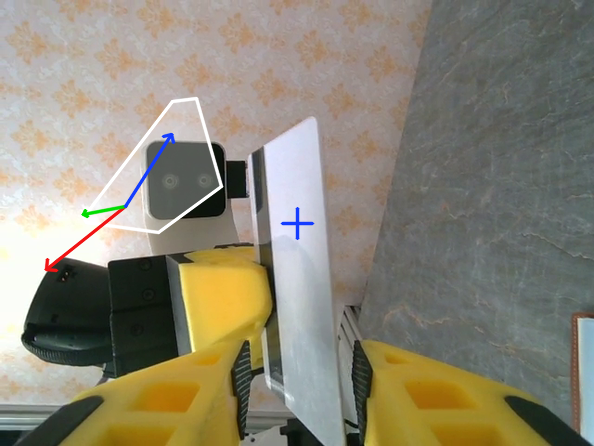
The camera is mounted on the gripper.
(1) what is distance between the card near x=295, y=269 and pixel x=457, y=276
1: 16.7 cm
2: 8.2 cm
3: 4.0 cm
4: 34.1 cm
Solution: 4: 34.1 cm
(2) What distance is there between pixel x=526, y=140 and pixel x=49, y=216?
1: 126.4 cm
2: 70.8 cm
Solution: 2: 70.8 cm
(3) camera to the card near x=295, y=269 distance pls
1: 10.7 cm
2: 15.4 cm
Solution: 1: 10.7 cm
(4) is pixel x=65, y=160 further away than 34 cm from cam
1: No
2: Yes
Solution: 2: Yes
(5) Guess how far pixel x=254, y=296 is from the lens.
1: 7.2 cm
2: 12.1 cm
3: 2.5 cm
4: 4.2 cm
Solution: 2: 12.1 cm
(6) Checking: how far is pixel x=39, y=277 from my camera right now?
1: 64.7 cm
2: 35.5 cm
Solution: 1: 64.7 cm
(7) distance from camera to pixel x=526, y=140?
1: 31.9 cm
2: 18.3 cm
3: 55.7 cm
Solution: 1: 31.9 cm
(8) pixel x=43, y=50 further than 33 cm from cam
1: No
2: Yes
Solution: 2: Yes
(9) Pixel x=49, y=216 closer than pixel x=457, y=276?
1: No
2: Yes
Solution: 1: No
